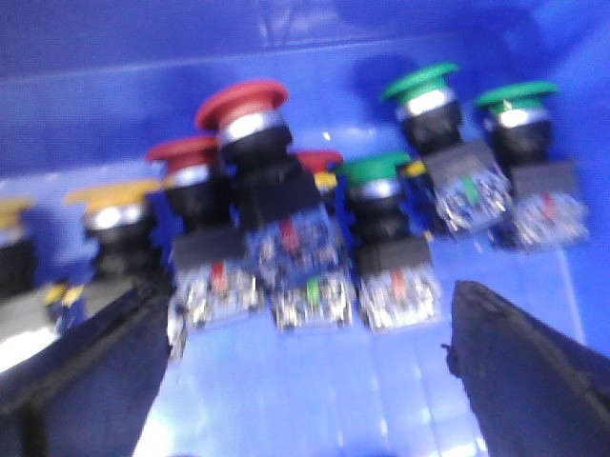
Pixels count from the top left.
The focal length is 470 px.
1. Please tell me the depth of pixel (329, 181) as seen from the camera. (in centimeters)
19.1 cm.
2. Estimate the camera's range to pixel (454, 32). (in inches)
9.7 in.
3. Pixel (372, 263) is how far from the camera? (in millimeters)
207 mm.
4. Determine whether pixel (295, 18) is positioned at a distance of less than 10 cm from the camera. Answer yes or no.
No.
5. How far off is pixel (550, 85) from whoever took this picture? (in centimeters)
21.8 cm.
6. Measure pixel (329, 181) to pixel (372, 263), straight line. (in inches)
1.7 in.
